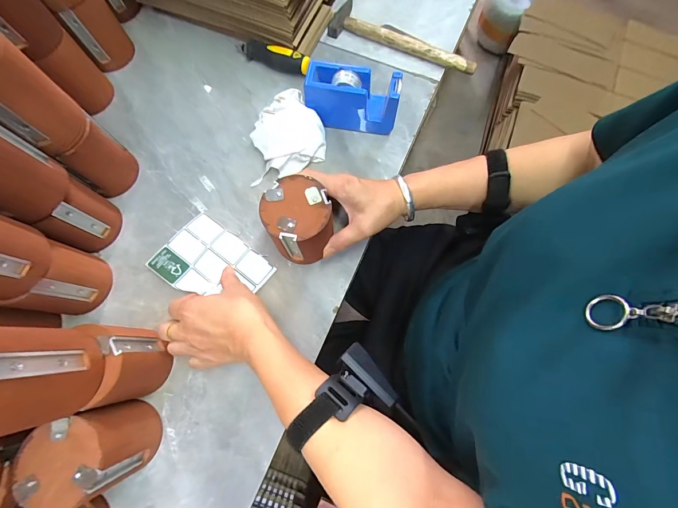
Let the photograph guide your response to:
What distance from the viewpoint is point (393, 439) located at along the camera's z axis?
278mm

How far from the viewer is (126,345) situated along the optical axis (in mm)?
335

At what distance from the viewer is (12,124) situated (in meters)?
0.326

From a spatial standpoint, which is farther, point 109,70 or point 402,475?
point 109,70

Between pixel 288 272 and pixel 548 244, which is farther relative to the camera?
pixel 288 272

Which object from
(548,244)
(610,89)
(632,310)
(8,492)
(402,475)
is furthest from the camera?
(610,89)

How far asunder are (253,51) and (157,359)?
466 mm

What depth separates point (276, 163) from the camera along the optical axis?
1.504ft

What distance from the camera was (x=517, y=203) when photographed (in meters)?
0.376

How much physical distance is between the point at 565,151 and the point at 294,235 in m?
0.298

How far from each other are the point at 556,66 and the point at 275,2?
103.0 centimetres

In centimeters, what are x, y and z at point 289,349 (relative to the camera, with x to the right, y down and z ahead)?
(-4.8, 9.4, 31.7)

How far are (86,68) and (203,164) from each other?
21.4 centimetres

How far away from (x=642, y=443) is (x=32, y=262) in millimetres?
471

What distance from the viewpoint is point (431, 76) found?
529 millimetres

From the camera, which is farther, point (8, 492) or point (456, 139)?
point (456, 139)

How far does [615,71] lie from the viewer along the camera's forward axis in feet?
3.533

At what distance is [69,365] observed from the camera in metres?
0.272

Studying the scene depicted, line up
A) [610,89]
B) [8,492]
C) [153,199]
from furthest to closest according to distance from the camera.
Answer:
[610,89] > [153,199] > [8,492]

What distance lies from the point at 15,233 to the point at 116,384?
0.172 m

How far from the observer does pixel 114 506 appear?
0.364m

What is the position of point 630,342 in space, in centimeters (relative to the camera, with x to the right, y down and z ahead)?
(14.7, 4.5, 16.4)

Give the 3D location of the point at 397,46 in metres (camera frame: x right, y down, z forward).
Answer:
(0.096, -0.339, 0.530)
